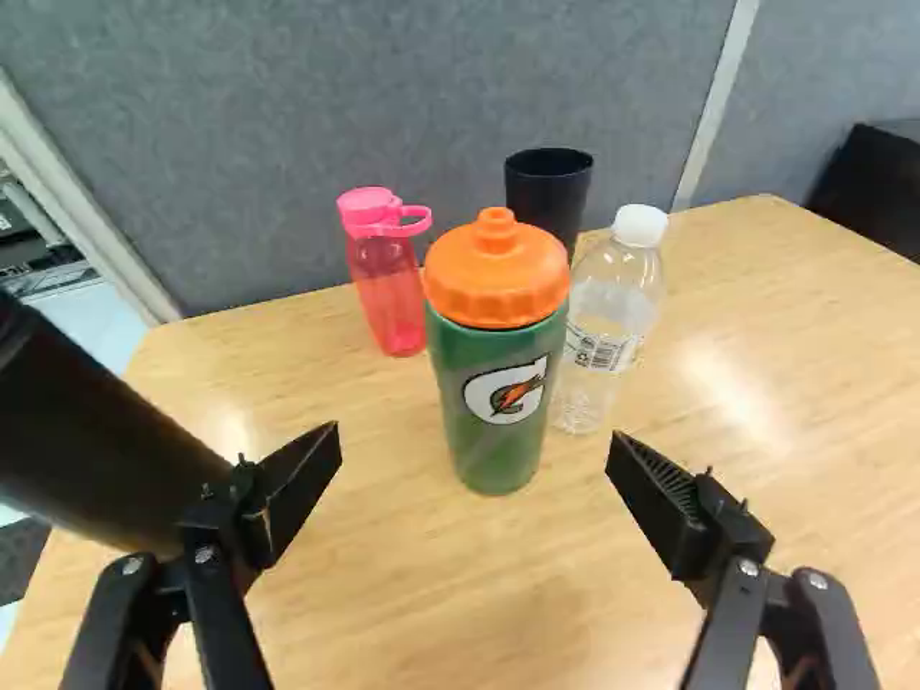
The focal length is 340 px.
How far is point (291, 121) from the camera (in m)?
0.380
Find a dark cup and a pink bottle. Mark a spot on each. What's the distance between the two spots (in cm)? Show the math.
Dark cup: pixel (548, 194), depth ~ 31.9 cm
Pink bottle: pixel (390, 288), depth ~ 33.1 cm
Offset in the image plane ~ 17.3 cm
Depth offset = 33.1 - 31.9 = 1.2 cm
Total distance = sqrt(offset in the image plane**2 + depth offset**2) = sqrt(17.3**2 + 1.2**2) = 17.3 cm
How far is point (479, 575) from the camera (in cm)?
23.6
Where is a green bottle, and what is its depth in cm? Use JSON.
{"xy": [493, 396], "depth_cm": 17.7}
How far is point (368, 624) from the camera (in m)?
0.219
